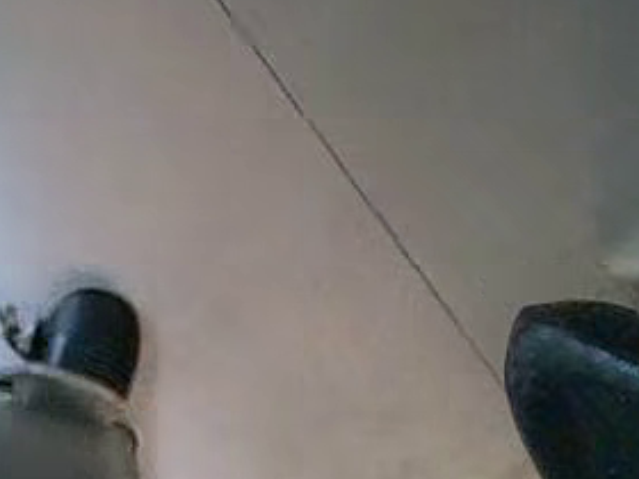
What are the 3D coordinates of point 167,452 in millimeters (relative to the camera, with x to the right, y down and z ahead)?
(-102, 144, 619)

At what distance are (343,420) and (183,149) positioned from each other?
21.0 centimetres

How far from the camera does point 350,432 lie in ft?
2.08

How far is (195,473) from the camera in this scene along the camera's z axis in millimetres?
622

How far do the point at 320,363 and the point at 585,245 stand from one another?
7.60 inches

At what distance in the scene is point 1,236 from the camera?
0.60m

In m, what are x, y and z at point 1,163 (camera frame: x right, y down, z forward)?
(-0.213, -0.051, 0.595)

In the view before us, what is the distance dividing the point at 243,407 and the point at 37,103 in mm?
246

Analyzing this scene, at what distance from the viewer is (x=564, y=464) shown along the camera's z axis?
95 mm

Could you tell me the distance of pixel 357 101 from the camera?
2.064ft

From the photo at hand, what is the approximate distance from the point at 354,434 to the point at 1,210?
280mm

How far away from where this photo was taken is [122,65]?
1.993ft

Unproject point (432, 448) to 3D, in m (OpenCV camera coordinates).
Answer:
(0.072, 0.138, 0.640)

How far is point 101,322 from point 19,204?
0.10 meters

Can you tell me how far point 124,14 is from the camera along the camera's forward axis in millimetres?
607

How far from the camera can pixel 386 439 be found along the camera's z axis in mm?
636

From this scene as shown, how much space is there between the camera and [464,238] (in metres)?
0.64

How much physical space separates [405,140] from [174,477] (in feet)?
0.90
